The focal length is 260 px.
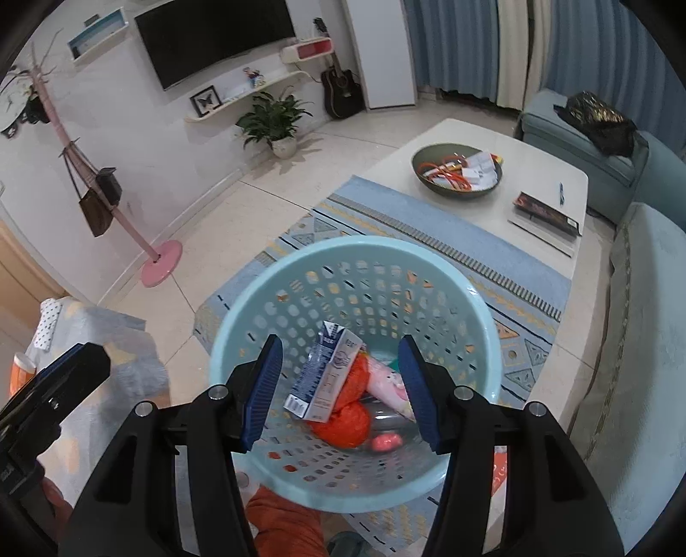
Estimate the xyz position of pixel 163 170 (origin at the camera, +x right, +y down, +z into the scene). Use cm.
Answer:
(-116.9, -70.2, 132.2)

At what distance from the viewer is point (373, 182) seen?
75.7 centimetres

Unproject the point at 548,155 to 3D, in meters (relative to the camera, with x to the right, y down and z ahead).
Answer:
(0.802, -0.481, 0.710)

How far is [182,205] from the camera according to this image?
1.552 metres

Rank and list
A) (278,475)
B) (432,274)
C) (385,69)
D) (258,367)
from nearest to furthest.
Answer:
(258,367) < (278,475) < (432,274) < (385,69)

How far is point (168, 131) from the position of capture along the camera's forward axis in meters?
1.206

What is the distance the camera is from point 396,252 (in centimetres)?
26.9

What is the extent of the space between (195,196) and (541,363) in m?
2.012

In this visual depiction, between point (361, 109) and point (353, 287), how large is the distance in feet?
7.890

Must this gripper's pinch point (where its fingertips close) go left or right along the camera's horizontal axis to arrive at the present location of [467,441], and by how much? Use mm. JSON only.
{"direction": "right", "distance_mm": 31}

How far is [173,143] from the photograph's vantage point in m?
1.280

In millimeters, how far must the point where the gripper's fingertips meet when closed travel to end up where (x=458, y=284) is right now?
149

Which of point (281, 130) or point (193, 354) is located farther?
point (281, 130)

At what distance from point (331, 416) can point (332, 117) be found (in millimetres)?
2388

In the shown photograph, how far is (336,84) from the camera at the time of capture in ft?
6.052

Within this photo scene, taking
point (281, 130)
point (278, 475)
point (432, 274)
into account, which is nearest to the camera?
point (278, 475)

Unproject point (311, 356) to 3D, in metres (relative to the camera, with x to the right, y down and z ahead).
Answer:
(-0.040, 0.101, 0.330)

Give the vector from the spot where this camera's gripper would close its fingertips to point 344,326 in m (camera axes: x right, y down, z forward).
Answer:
(0.002, 0.032, 0.248)

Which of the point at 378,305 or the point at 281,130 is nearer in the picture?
the point at 378,305

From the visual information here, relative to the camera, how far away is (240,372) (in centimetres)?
8.6

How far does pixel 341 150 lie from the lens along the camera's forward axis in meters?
1.710

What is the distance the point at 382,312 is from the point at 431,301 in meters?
0.094

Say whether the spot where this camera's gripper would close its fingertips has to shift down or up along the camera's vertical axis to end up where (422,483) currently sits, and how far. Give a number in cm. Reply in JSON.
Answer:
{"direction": "down", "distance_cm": 11.1}

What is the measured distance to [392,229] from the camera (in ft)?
2.070

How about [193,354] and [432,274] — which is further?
[193,354]

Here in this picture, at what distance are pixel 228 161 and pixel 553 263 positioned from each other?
1.948 metres

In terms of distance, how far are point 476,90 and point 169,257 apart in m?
2.771
